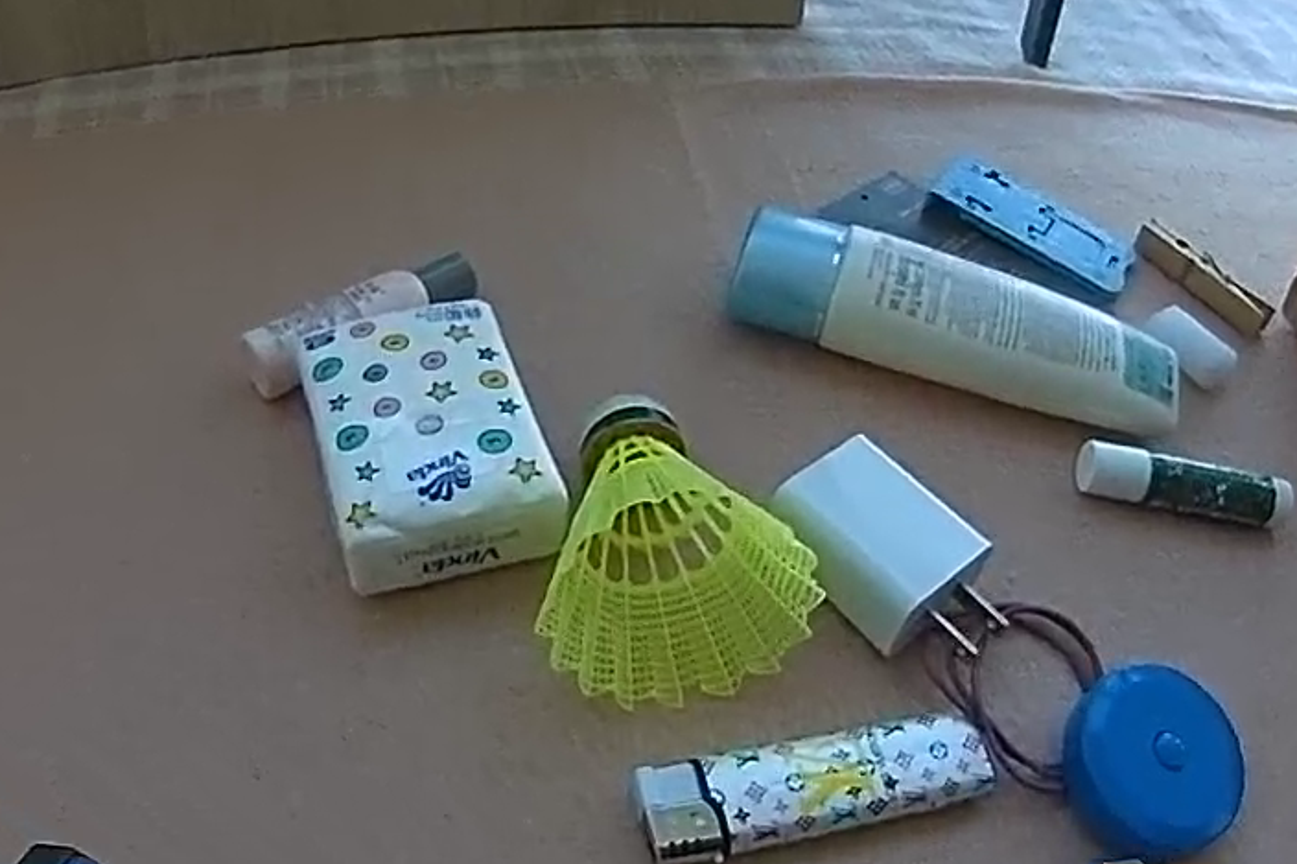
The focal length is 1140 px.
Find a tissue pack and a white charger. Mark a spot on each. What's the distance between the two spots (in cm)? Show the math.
Tissue pack: pixel (422, 444), depth ≈ 27.0 cm
White charger: pixel (883, 542), depth ≈ 26.7 cm
Gap in the image plane ≈ 11.3 cm
Depth gap = 27.0 − 26.7 = 0.3 cm
Distance = √(gap in the image plane² + depth gap²) = √(11.3² + 0.3²) = 11.3 cm
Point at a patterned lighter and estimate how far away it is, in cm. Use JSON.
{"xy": [817, 789], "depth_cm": 24.0}
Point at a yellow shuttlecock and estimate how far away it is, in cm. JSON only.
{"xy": [675, 559], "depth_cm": 24.0}
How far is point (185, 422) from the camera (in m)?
0.309
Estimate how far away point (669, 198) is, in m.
0.379
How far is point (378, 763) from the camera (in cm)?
25.0
